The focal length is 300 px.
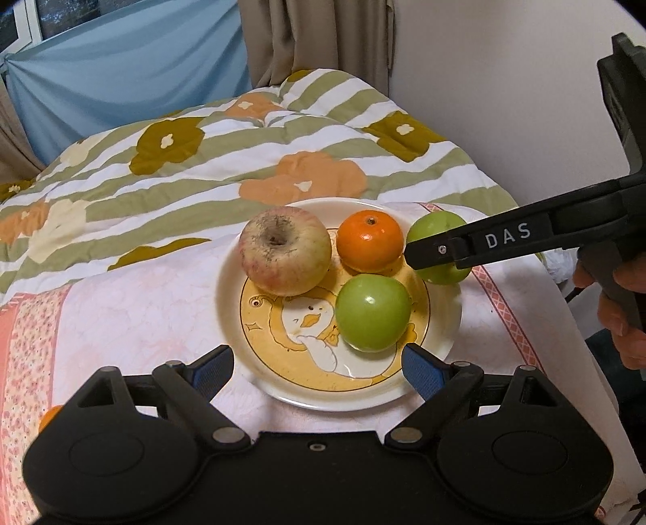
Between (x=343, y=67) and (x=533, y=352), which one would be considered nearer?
(x=533, y=352)

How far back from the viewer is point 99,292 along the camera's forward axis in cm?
27.2

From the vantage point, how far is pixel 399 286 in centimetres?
20.3

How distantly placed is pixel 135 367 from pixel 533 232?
0.29 metres

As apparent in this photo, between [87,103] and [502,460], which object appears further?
[87,103]

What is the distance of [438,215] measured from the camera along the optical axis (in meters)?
0.19

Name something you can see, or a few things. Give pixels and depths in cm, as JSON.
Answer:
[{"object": "striped flower quilt", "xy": [242, 162], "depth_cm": 68.5}, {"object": "cream plate", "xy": [444, 323], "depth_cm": 21.5}, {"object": "pink-and-white cloth", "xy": [141, 307], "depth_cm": 25.9}, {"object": "red-yellow apple", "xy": [285, 250], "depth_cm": 21.4}, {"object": "green apple", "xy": [374, 311], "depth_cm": 19.1}]

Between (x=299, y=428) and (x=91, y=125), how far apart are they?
61.23 inches

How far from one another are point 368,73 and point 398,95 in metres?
0.17

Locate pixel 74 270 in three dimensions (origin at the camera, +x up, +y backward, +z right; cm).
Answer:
(2.3, -54.8, -58.1)

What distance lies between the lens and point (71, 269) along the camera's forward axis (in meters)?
0.55

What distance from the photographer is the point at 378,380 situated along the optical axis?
0.688ft

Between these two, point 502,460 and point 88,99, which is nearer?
point 502,460

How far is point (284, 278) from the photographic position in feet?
0.71

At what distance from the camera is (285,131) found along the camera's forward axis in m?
0.73

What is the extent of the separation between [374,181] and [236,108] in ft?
1.96

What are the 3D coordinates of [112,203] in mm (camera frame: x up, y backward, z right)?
(196, -626, -526)

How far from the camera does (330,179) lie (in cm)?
63.9
